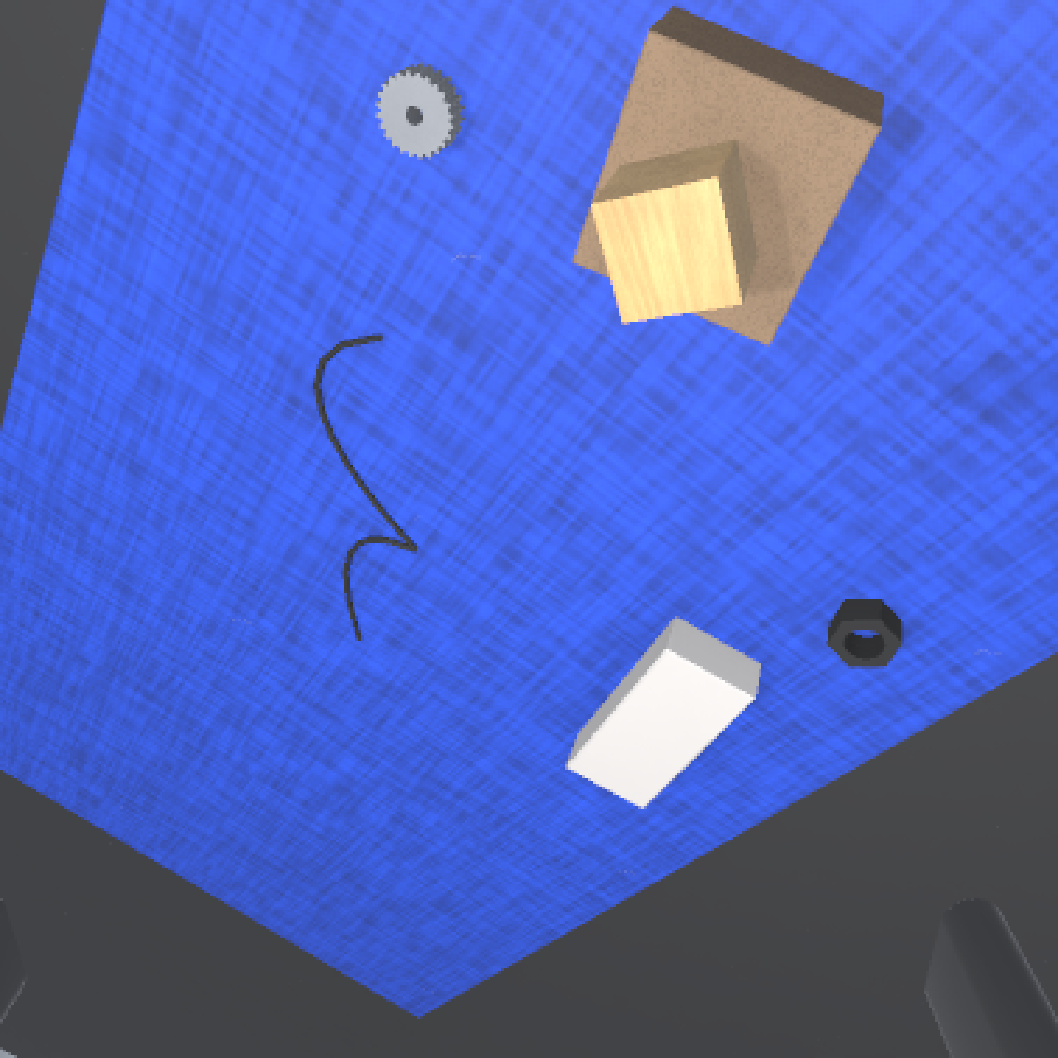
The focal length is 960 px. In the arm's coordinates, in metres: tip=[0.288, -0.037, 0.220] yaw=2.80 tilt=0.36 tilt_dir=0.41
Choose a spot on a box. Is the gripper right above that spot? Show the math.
Box: pixel (776, 135)
Going straight down, the gripper lands at: (765, 177)
Error right in the picture ≈ 0.002 m
Error up in the picture ≈ 0.015 m
Picture right, in the arm's axes = (cos(yaw), sin(yaw)) = (cos(2.80), sin(2.80)) = (-0.942, 0.335)
Picture up, in the arm's axes = (-sin(yaw), cos(yaw)) = (-0.335, -0.942)
Move = error right · picture right + error up · picture up = 0.002 · (-0.942, 0.335) + 0.015 · (-0.335, -0.942) = (-0.007, -0.013) m
Goal = tip + move = (0.288, -0.037) + (-0.007, -0.013) = (0.281, -0.050) m
Length of the move = √((-0.007)² + (-0.013)²) = 0.015 m
Lined up (within 0.02 m)? 0.015 < 0.02, so yes
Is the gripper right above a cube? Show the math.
Cube: pixel (678, 233)
Going straight down, the gripper lands at: (765, 177)
Error right in the picture ≈ -0.022 m
Error up in the picture ≈ -0.008 m
Picture right, in the arm's axes = (cos(yaw), sin(yaw)) = (cos(2.80), sin(2.80)) = (-0.942, 0.335)
Picture up, in the arm's axes = (-sin(yaw), cos(yaw)) = (-0.335, -0.942)
Move = error right · picture right + error up · picture up = -0.022 · (-0.942, 0.335) + (-0.008) · (-0.335, -0.942) = (0.023, 0.000) m
Goal = tip + move = (0.288, -0.037) + (0.023, 0.000) = (0.311, -0.037) m
Length of the move = √(0.023² + 0.000²) = 0.023 m
Lined up (within 0.02 m)? 0.023 ≥ 0.02, so no
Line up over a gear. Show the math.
Gear: pixel (421, 110)
Going straight down, the gripper lands at: (765, 177)
Error right in the picture ≈ -0.143 m
Error up in the picture ≈ 0.003 m
Picture right, in the arm's axes = (cos(yaw), sin(yaw)) = (cos(2.80), sin(2.80)) = (-0.942, 0.335)
Picture up, in the arm's axes = (-sin(yaw), cos(yaw)) = (-0.335, -0.942)
Move = error right · picture right + error up · picture up = -0.143 · (-0.942, 0.335) + 0.003 · (-0.335, -0.942) = (0.134, -0.051) m
Goal = tip + move = (0.288, -0.037) + (0.134, -0.051) = (0.422, -0.088) m
Length of the move = √(0.134² + (-0.051)²) = 0.143 m
Lined up to begin with (within 0.02 m)? 0.143 ≥ 0.02, so no
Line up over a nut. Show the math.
Nut: pixel (866, 645)
Going straight down, the gripper lands at: (765, 177)
Error right in the picture ≈ 0.082 m
Error up in the picture ≈ -0.246 m
Picture right, in the arm's axes = (cos(yaw), sin(yaw)) = (cos(2.80), sin(2.80)) = (-0.942, 0.335)
Picture up, in the arm's axes = (-sin(yaw), cos(yaw)) = (-0.335, -0.942)
Move = error right · picture right + error up · picture up = 0.082 · (-0.942, 0.335) + (-0.246) · (-0.335, -0.942) = (0.005, 0.259) m
Goal = tip + move = (0.288, -0.037) + (0.005, 0.259) = (0.293, 0.222) m
Length of the move = √(0.005² + 0.259²) = 0.259 m
Lined up to begin with (within 0.02 m)? 0.259 ≥ 0.02, so no
